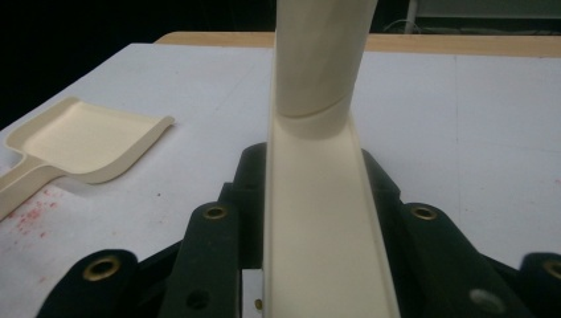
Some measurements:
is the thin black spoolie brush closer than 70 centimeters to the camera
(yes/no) This image doesn't seem to have a thin black spoolie brush in it.
depth from camera for the spot at pixel <314, 268>
No need to be exact. Answer in a sentence. The camera sees the spot at pixel <314, 268> at a depth of 7 centimeters.
Could you tell me how far apart the dustpan at pixel <85, 135> and the spot at pixel <301, 198> really are? No need to be exact. Answer in a sentence. Measured point to point, the dustpan at pixel <85, 135> and the spot at pixel <301, 198> are 34 centimeters apart.
I want to know how far the spot at pixel <351, 229> is from the camera. No need to be exact. Answer in a sentence. The z-distance from the camera to the spot at pixel <351, 229> is 7 centimeters.
